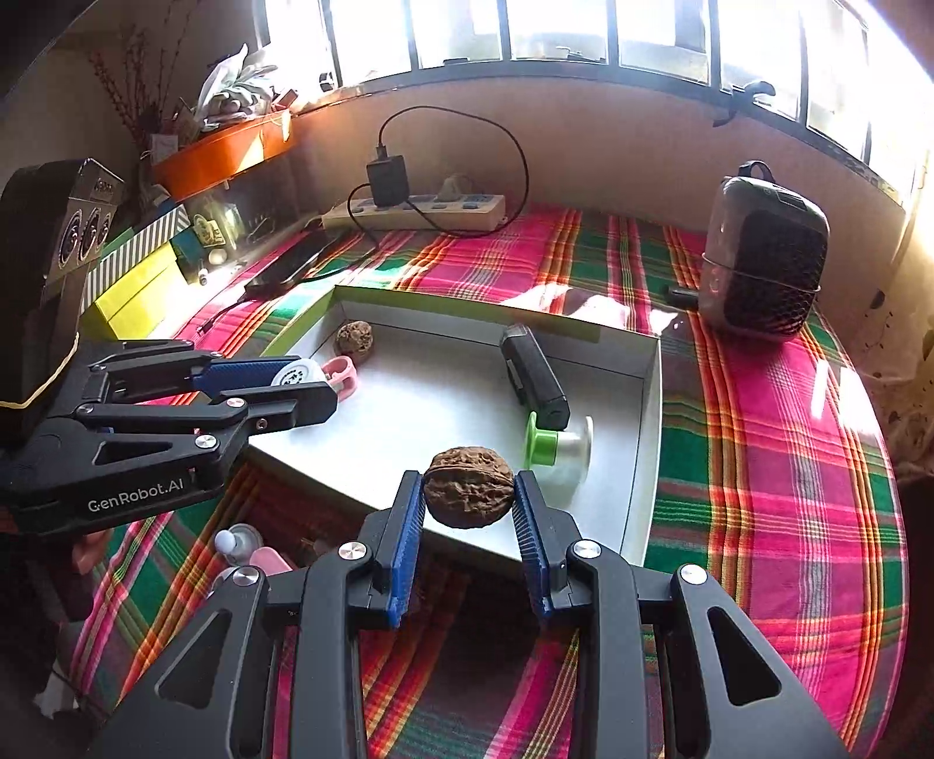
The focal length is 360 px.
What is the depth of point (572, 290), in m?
0.286
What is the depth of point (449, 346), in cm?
25.1
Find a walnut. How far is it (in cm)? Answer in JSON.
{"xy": [469, 486], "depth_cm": 10.8}
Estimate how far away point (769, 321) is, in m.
0.208
